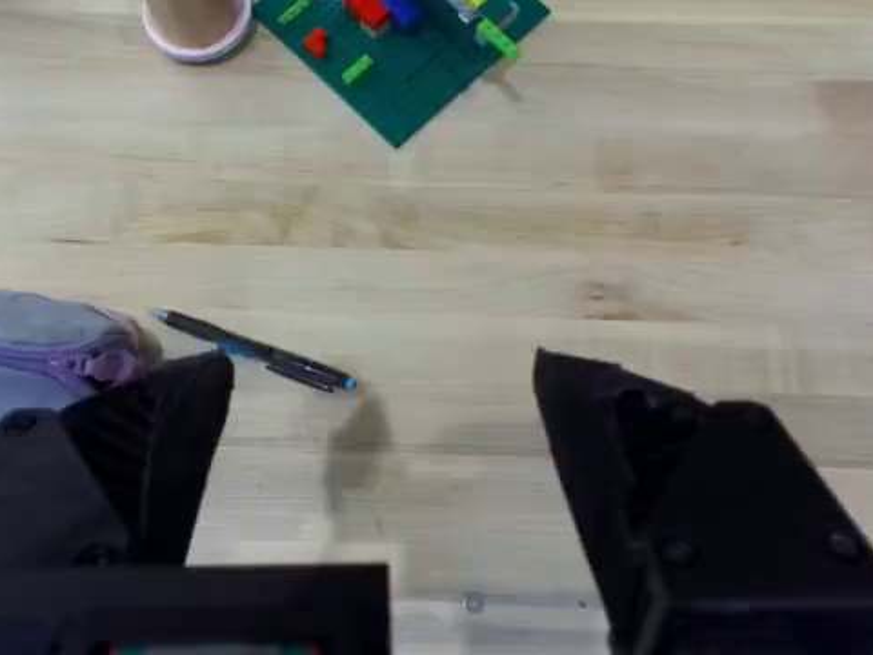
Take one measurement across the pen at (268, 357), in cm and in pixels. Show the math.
Physical span ≈ 14.2 cm
Edges: (155, 317), (353, 388)
Apparent span = sqrt((353 - 155)^2 + (388 - 317)^2) = 210 px
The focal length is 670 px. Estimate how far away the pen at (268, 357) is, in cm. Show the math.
Distance from the camera = focal length * physical span / apparent span = 670 * 14.2 / 210 = 45.3 cm
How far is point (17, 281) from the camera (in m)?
0.458
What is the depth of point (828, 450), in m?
0.421
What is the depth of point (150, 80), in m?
0.491
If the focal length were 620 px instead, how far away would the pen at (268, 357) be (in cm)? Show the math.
Distance from the camera = focal length * physical span / apparent span = 620 * 14.2 / 210 = 41.9 cm
